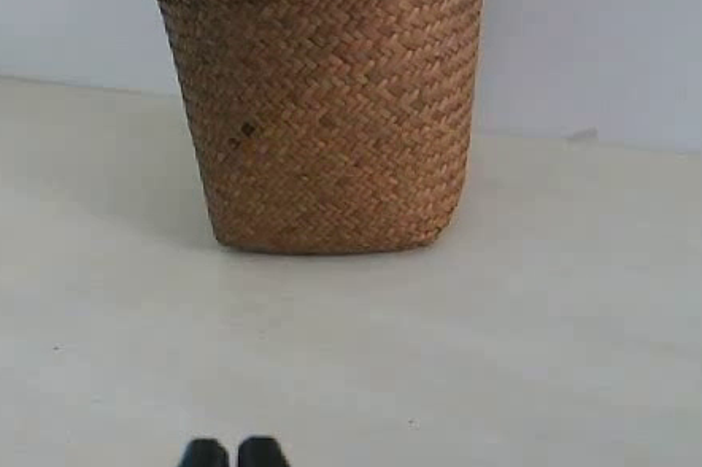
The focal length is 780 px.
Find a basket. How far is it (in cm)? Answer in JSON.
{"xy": [326, 50], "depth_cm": 45.5}
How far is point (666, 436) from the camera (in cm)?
37.5
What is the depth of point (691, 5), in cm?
54.2
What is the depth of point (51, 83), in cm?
104.8
